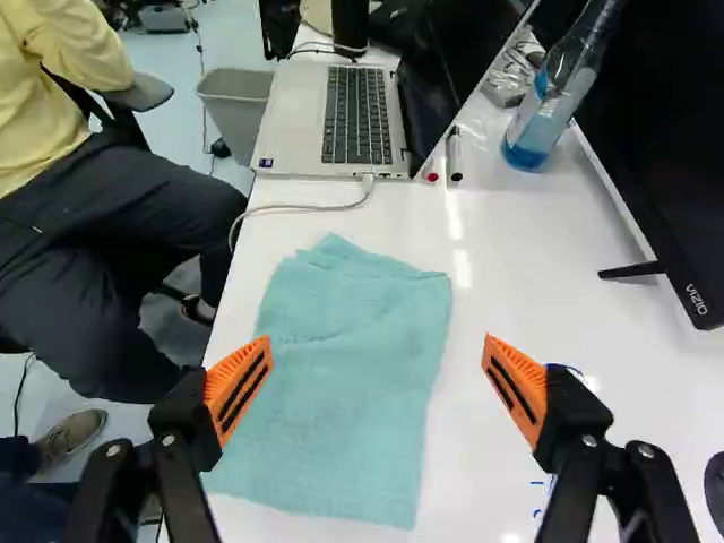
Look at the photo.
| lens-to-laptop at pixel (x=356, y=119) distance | 437 mm. |
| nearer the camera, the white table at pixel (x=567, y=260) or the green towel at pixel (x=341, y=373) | The green towel. |
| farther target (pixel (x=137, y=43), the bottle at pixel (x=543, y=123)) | Pixel (x=137, y=43). |
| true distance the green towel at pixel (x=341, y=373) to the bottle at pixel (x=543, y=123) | 418 mm. |
